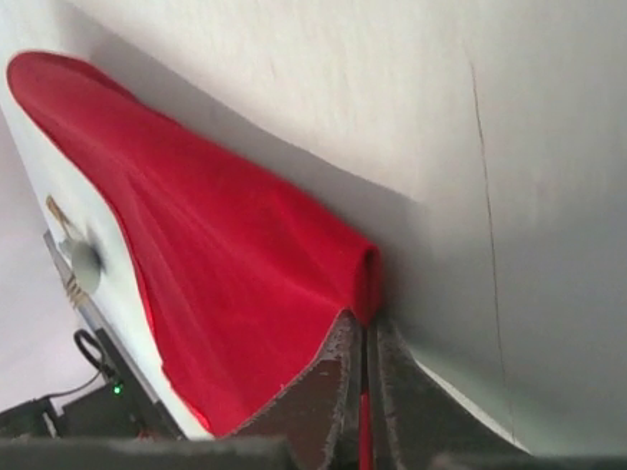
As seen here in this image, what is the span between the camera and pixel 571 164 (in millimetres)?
85

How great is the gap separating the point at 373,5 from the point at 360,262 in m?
0.06

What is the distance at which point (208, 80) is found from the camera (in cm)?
18.5

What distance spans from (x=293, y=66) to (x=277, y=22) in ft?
0.03

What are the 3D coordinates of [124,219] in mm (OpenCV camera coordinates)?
(-88, -7, 301)

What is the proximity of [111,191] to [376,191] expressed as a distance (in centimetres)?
18.6

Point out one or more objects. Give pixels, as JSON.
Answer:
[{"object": "napkin", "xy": [218, 264]}]

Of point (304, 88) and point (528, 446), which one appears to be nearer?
point (528, 446)

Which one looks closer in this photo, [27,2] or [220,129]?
[220,129]

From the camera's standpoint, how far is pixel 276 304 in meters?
0.18

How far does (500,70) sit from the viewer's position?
0.09m

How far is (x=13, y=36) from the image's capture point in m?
0.43

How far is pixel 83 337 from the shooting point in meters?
0.84

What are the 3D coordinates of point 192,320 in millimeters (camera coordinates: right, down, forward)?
(-51, 37, 270)

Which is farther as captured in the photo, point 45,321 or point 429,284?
point 45,321

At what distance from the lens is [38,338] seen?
2.931 ft

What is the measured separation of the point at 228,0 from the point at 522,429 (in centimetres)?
12.0

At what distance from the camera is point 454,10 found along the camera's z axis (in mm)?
94
